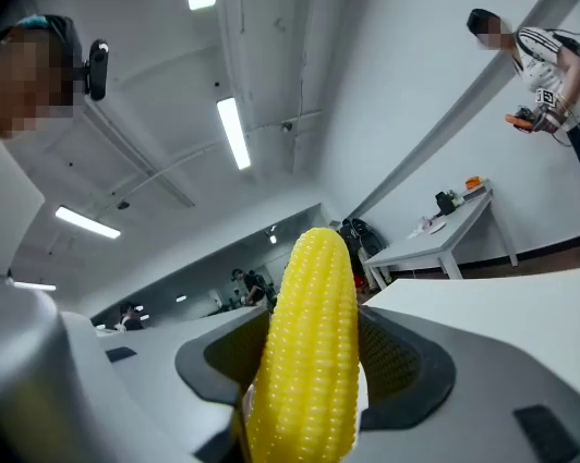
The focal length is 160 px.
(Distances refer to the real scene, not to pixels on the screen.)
Checking: how far is the spot at (405, 221) from the spot at (258, 96)?

2.80 m

Based on this photo, what's the distance between the spot at (200, 186) and the spot at (357, 108)?

3.24 m

Which one's nearer, the spot at (402, 224) or the spot at (200, 186)?

the spot at (402, 224)

Give me the depth of the spot at (195, 160).

2.63 m

